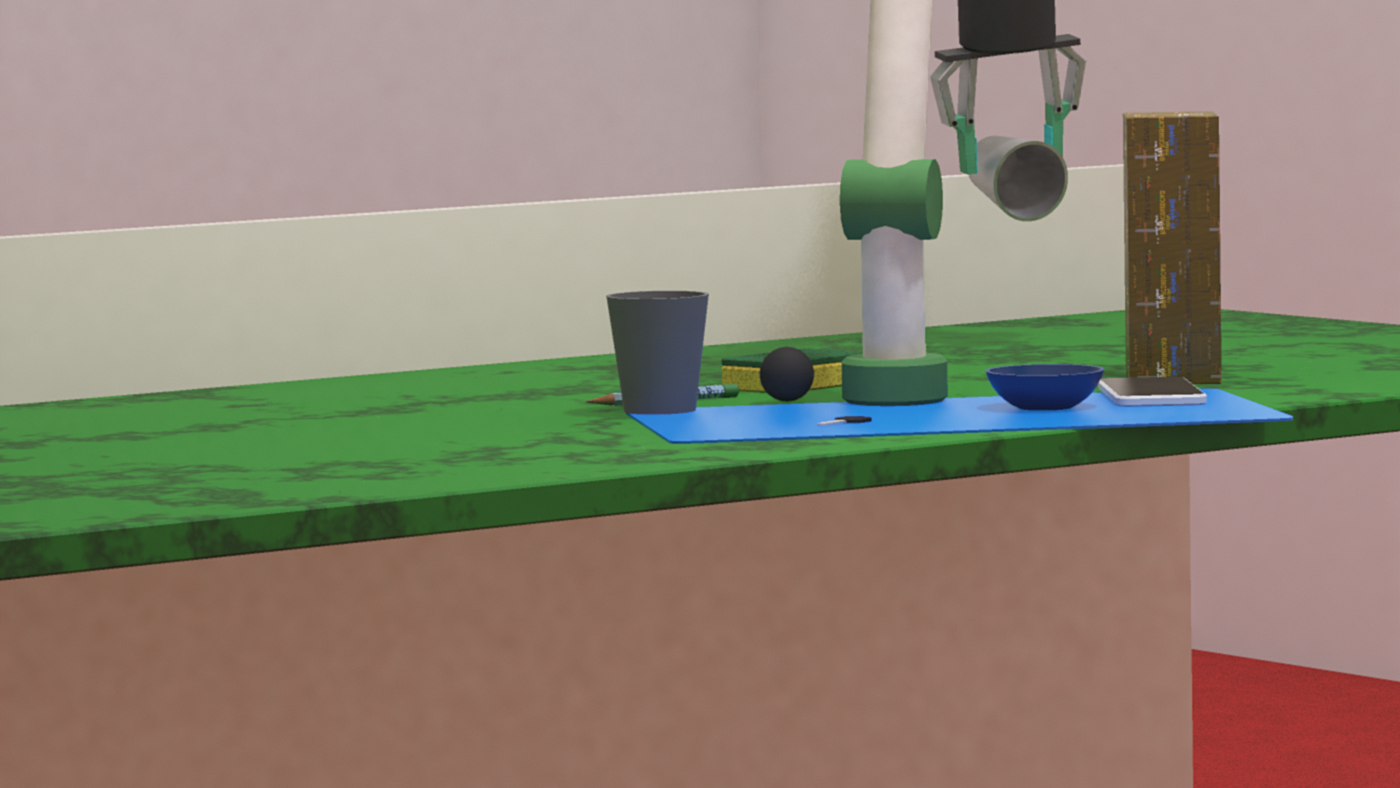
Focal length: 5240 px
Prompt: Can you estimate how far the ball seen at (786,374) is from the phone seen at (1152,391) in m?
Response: Straight line: 0.28 meters.

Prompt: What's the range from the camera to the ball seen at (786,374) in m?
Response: I'd say 4.06 meters.

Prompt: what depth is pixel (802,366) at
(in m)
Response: Estimated at 4.06 meters.

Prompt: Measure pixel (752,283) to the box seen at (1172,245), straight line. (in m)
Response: approx 0.56 meters

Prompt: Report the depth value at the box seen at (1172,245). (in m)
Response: Roughly 4.16 meters from the viewpoint.

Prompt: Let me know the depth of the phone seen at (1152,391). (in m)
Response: About 4.02 meters from the camera.

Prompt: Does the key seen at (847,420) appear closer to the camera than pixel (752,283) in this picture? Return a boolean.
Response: true

